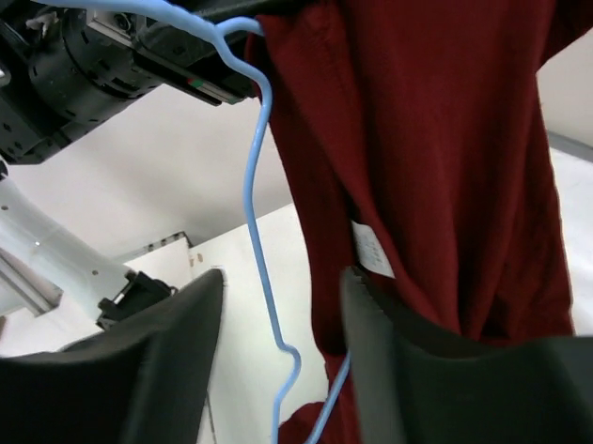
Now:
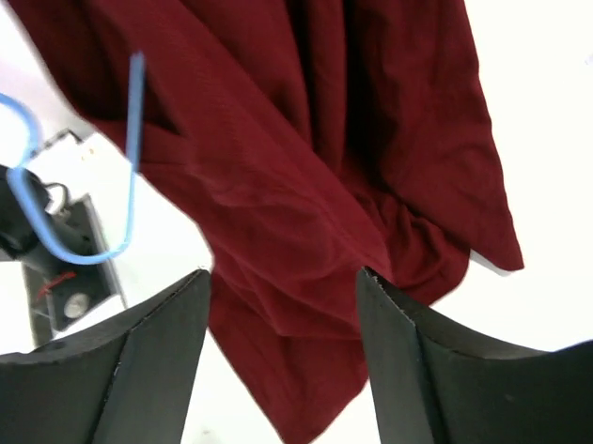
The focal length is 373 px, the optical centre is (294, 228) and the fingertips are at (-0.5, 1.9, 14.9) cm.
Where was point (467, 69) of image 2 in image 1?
[562, 303]
